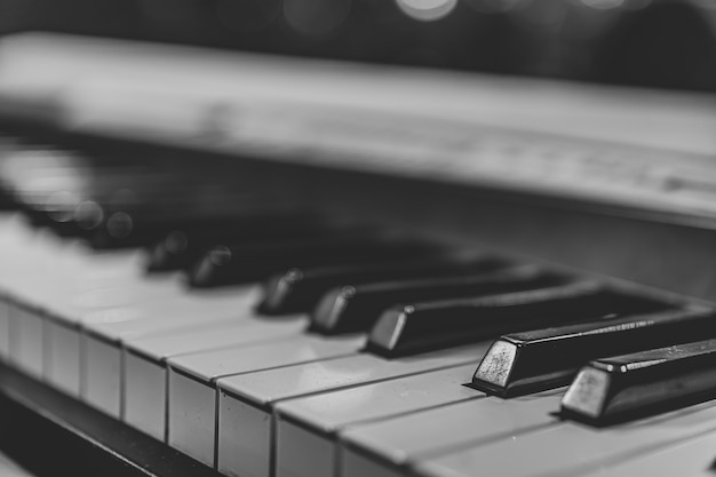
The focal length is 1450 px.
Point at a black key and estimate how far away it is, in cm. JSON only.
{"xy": [494, 316], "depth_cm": 37.6}
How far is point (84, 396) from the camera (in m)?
0.387
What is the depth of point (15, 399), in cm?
40.6
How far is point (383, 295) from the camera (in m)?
0.387
